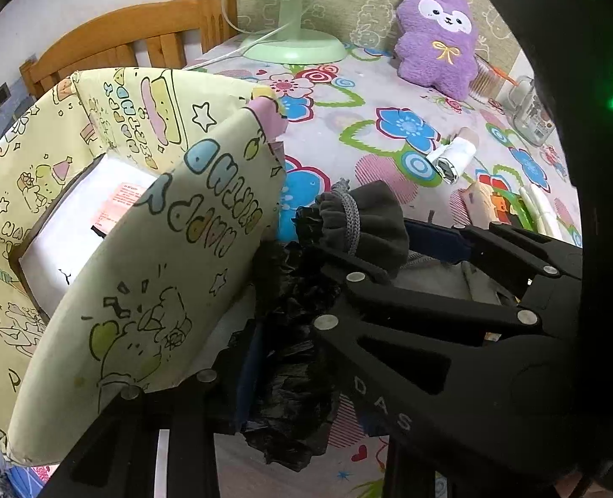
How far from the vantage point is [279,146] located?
0.309 feet

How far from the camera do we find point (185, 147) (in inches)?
4.72

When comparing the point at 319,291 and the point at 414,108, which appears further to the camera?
the point at 414,108

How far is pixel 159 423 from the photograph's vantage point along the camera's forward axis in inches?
2.24

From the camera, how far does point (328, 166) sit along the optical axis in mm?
198

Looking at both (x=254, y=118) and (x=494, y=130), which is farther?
(x=494, y=130)

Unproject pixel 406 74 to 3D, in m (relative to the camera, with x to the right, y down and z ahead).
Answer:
(0.151, -0.265, 0.308)

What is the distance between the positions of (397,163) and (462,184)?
0.070m

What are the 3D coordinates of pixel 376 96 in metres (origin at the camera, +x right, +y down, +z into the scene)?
(0.087, -0.188, 0.273)

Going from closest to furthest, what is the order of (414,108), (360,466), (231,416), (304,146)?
(231,416) → (360,466) → (304,146) → (414,108)

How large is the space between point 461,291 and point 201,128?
18.5 centimetres

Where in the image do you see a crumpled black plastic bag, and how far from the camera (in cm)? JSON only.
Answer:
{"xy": [293, 345], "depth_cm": 10.3}

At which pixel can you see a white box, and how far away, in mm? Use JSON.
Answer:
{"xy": [82, 227], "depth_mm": 145}

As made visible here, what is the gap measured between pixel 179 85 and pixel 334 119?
0.174 m

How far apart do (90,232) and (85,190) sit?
5.1cm

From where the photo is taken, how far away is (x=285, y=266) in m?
0.114

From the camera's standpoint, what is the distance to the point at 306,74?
0.286m

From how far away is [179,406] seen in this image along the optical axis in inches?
2.24

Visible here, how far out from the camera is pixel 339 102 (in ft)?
0.830
